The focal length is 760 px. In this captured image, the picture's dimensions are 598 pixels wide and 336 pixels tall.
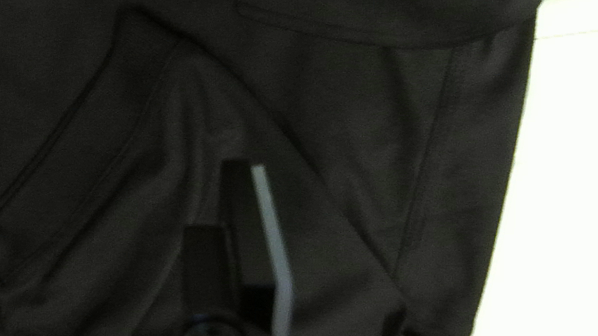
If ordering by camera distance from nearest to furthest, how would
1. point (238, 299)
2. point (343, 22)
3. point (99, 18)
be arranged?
point (238, 299), point (343, 22), point (99, 18)

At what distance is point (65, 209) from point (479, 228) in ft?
0.599

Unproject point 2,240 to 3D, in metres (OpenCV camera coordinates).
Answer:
(-0.146, 0.036, 0.358)

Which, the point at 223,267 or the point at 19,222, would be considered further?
the point at 19,222

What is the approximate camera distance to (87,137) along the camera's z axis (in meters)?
0.345

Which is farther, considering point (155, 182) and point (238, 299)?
point (155, 182)

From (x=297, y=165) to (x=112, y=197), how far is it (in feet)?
0.284

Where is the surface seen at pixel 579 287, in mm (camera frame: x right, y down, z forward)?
(110, 48, 330)

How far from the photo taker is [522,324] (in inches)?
13.18

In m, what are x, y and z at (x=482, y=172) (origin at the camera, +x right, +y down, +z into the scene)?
(0.071, 0.002, 0.321)

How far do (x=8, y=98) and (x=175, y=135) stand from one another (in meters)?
0.089

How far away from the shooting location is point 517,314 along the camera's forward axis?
1.097 feet

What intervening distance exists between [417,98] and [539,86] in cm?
4.6

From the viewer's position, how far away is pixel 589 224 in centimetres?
32.6

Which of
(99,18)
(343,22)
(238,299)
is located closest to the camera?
(238,299)

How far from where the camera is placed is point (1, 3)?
35.0 centimetres

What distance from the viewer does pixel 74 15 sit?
0.345 metres

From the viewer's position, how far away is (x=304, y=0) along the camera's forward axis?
1.062ft

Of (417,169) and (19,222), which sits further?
(19,222)

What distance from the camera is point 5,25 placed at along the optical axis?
1.149 ft

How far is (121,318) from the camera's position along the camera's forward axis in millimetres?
341

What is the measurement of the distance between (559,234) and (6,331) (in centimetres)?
25.8

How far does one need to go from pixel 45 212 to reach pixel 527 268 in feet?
0.700
